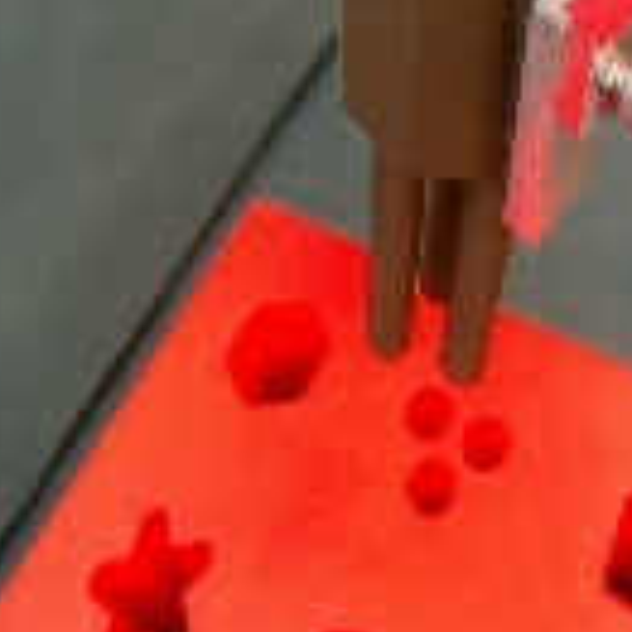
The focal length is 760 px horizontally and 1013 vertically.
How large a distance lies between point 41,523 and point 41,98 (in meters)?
0.133

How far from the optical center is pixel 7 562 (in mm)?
313

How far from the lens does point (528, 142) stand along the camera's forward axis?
0.128m

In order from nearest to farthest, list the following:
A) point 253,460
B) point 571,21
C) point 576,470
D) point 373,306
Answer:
1. point 571,21
2. point 373,306
3. point 576,470
4. point 253,460

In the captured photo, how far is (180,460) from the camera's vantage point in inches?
10.15

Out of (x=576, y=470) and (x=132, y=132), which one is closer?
(x=576, y=470)

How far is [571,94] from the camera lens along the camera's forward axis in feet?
0.379

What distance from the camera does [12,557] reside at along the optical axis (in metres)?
0.314

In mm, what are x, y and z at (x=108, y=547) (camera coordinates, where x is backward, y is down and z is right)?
(-249, 54, -64)

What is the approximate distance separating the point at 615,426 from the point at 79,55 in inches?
10.06

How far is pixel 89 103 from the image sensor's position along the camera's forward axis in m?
0.345

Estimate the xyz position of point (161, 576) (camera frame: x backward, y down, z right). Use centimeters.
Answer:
(-26.1, 6.4, -5.0)

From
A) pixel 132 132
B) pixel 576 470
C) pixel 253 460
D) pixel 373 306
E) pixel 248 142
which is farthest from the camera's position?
pixel 248 142

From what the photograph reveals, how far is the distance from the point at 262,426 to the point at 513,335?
0.087 m

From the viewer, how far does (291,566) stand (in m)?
0.232

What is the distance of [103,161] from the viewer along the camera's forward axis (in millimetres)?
346

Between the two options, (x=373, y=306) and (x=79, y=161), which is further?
(x=79, y=161)

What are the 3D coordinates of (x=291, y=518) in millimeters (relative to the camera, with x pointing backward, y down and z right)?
(-239, 47, -7)

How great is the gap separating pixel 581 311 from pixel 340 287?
0.108 metres

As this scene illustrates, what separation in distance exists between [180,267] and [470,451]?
0.171 m

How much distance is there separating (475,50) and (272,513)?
141 millimetres

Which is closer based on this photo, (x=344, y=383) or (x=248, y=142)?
(x=344, y=383)

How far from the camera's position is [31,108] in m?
0.333
